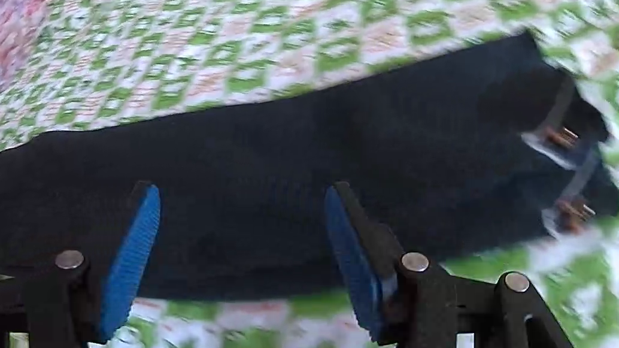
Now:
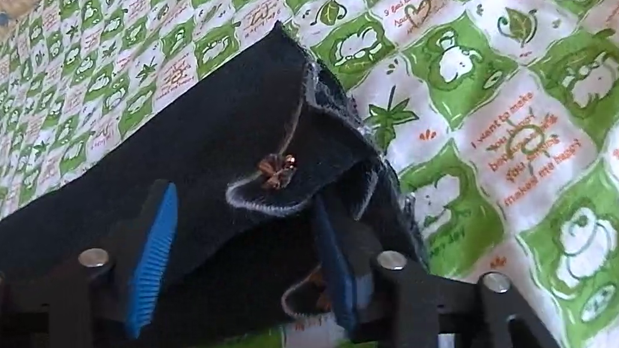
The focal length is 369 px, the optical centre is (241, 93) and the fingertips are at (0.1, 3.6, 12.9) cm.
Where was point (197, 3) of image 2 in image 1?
out of view
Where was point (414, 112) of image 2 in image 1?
[605, 121]
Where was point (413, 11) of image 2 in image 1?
[596, 57]
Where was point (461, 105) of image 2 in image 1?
out of view
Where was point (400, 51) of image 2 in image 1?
[591, 79]
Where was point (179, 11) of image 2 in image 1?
out of view
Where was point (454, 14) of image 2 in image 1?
out of view
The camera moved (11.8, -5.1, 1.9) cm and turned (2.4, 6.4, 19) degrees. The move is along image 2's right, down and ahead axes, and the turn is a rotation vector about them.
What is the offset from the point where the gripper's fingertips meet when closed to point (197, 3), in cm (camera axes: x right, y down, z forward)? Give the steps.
Match in image 1: out of view, so can't triangulate
Depth by eye ≈ 32.8 cm
Right of the camera ≈ -4.0 cm
Down from the camera ≈ -8.3 cm
From the fingertips = (right, down, depth) − fingertips = (-4.0, -8.3, 32.8) − (0.1, 3.6, 12.9) = (-4.1, -11.9, 19.9) cm
Between the fingers? no
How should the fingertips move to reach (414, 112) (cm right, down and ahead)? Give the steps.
Match in image 1: (605, 121)
Lens distortion: too large to triangulate
Depth by eye ≈ 13.3 cm
Right of the camera ≈ 6.8 cm
Down from the camera ≈ 0.7 cm
From the fingertips = (right, down, depth) − fingertips = (6.8, 0.7, 13.3) − (0.1, 3.6, 12.9) = (6.7, -2.9, 0.4) cm
Between the fingers? no
